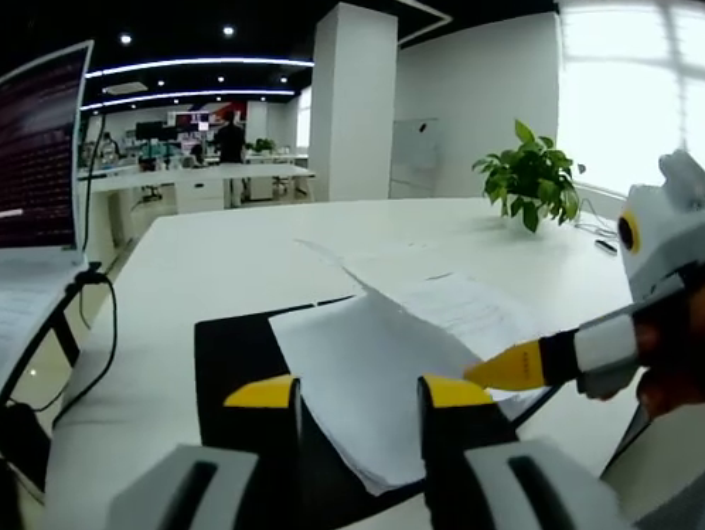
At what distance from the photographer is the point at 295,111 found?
237.70 inches

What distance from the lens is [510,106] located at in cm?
232.1

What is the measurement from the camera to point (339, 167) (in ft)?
9.468

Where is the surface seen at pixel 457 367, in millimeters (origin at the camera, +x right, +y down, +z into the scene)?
(121, 121, 317)

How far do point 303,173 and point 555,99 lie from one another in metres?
2.419

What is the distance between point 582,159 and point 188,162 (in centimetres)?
426.9

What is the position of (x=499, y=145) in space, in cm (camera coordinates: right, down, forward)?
(146.3, -117.3, 254.3)

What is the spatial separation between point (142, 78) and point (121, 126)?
1489 millimetres

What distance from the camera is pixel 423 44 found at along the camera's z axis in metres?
3.138

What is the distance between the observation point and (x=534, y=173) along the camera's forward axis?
815mm

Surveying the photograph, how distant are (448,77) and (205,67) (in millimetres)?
4712

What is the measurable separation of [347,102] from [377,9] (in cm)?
150.1

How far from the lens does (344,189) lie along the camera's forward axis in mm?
3002

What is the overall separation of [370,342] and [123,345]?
341 mm

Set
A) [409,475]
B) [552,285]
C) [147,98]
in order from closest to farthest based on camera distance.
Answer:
1. [409,475]
2. [552,285]
3. [147,98]

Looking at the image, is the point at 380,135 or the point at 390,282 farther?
the point at 380,135

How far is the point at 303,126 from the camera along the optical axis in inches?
229.89

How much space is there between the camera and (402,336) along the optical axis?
0.378 metres

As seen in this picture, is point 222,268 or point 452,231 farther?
point 452,231

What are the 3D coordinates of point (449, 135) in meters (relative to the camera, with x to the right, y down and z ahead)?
(1.125, -1.490, 3.095)

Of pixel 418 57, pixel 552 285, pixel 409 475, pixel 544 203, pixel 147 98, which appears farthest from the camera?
pixel 147 98

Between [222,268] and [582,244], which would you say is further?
[582,244]

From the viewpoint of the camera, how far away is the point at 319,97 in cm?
283.3
